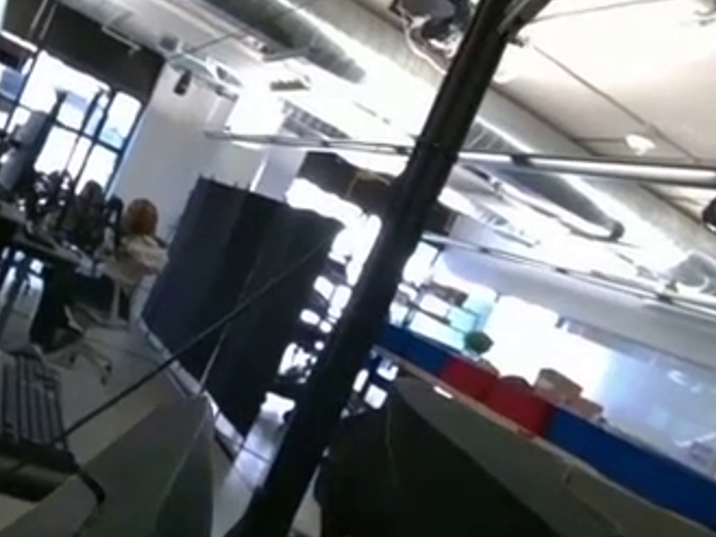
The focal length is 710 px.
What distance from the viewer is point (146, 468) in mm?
73

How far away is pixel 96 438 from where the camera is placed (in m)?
1.156

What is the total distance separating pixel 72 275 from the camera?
11.383 feet

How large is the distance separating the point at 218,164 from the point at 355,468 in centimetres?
368.9

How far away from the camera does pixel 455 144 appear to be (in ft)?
2.333

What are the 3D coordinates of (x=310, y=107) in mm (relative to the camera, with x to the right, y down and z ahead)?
(-372, -1195, 5288)

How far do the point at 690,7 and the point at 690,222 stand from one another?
2276 mm

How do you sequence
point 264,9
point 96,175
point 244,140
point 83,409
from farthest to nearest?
1. point 244,140
2. point 96,175
3. point 264,9
4. point 83,409

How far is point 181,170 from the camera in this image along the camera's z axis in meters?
5.179

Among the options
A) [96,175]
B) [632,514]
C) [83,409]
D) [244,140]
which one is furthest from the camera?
[244,140]

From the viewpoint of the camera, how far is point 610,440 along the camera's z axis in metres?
3.517

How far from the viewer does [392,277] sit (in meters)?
0.709

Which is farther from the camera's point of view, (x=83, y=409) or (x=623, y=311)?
(x=623, y=311)

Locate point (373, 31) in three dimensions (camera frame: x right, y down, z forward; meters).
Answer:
(0.073, -1.413, 4.312)

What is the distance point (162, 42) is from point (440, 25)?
7.462 feet

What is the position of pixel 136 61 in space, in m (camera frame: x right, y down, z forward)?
(-1.651, -1.545, 5.079)

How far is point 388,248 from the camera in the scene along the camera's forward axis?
2.313ft

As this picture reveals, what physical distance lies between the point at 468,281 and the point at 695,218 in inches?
61.87

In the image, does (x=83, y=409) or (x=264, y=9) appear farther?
(x=264, y=9)

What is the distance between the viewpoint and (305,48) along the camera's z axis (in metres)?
4.363

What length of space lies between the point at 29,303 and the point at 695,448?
455.0 cm

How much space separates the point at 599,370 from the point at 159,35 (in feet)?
13.466

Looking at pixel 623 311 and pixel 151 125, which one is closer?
pixel 151 125
